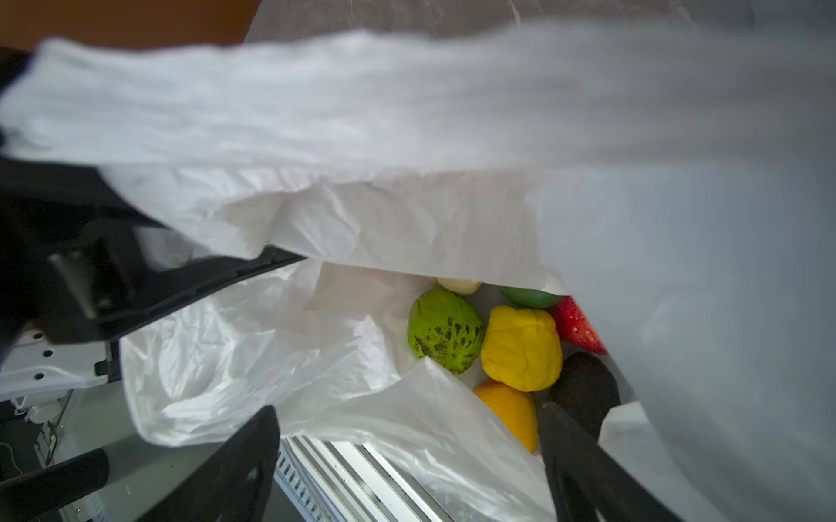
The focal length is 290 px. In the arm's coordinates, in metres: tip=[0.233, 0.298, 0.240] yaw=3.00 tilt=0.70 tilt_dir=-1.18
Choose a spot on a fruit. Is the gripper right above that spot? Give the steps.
Fruit: at (445, 336)
Spot straight below the gripper: (483, 339)
Error right in the picture ~ -0.027 m
Error up in the picture ~ 0.004 m
Picture right, in the arm's axes = (cos(yaw), sin(yaw)) = (cos(3.00), sin(3.00)) = (-0.990, 0.141)
Picture up, in the arm's axes = (-sin(yaw), cos(yaw)) = (-0.141, -0.990)
Move = error right * picture right + error up * picture up = -0.027 * (-0.990, 0.141) + 0.004 * (-0.141, -0.990) = (0.026, -0.008) m
Target = tip + move = (0.233, 0.298) + (0.026, -0.008) = (0.259, 0.290) m
Distance to move = sqrt(0.026**2 + (-0.008)**2) = 0.027 m
Lined up (within 0.02 m)? 0.027 >= 0.02, so no
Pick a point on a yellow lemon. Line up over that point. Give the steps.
Yellow lemon: at (520, 348)
Spot straight below the gripper: (483, 339)
Error right in the picture ~ 0.030 m
Error up in the picture ~ -0.006 m
Picture right, in the arm's axes = (cos(yaw), sin(yaw)) = (cos(3.00), sin(3.00)) = (-0.990, 0.141)
Picture up, in the arm's axes = (-sin(yaw), cos(yaw)) = (-0.141, -0.990)
Move = error right * picture right + error up * picture up = 0.030 * (-0.990, 0.141) + (-0.006) * (-0.141, -0.990) = (-0.029, 0.010) m
Target = tip + move = (0.233, 0.298) + (-0.029, 0.010) = (0.204, 0.308) m
Distance to move = sqrt((-0.029)**2 + 0.010**2) = 0.031 m
Lined up to begin with (within 0.02 m)? 0.031 >= 0.02, so no
